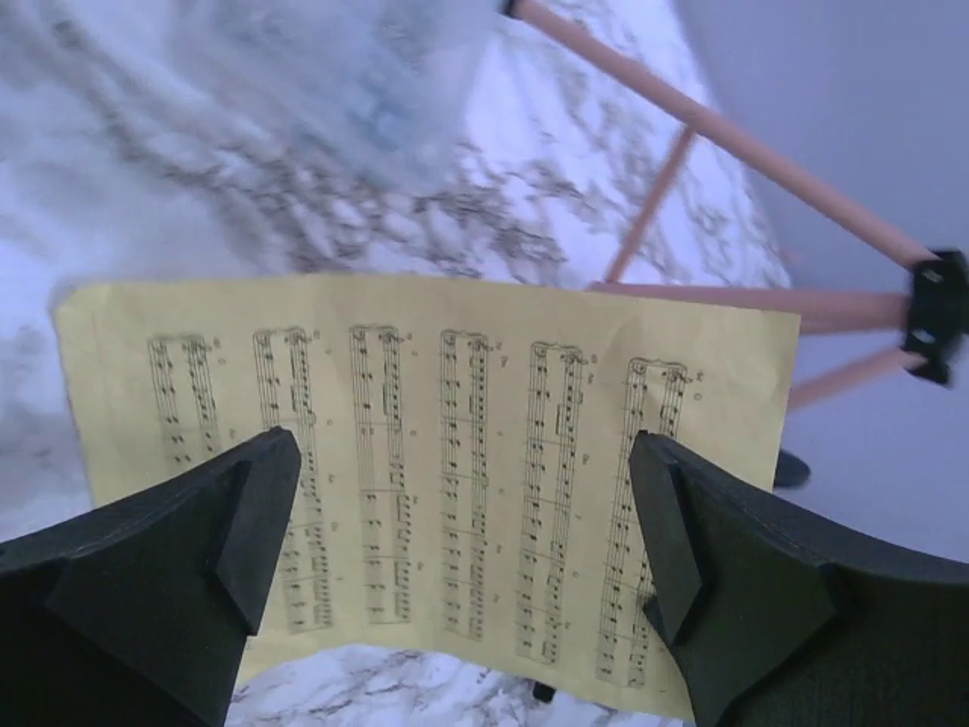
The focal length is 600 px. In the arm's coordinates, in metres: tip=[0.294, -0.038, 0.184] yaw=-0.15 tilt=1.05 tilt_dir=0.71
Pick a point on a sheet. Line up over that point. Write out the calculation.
Sheet: at (465, 415)
Going straight down, the gripper lands at: (219, 381)
Error right in the picture ≈ 0.062 m
Error up in the picture ≈ -0.012 m
Picture right, in the arm's axes = (cos(yaw), sin(yaw)) = (cos(-0.15), sin(-0.15)) = (0.989, -0.149)
Picture up, in the arm's axes = (-sin(yaw), cos(yaw)) = (0.149, 0.989)
Move = error right × picture right + error up × picture up = 0.062 × (0.989, -0.149) + (-0.012) × (0.149, 0.989) = (0.060, -0.021) m
Goal = tip + move = (0.294, -0.038) + (0.060, -0.021) = (0.354, -0.059) m
Length of the move = √(0.060² + (-0.021)²) = 0.064 m
Lined up before the move (within 0.02 m)? 0.064 ≥ 0.02, so no
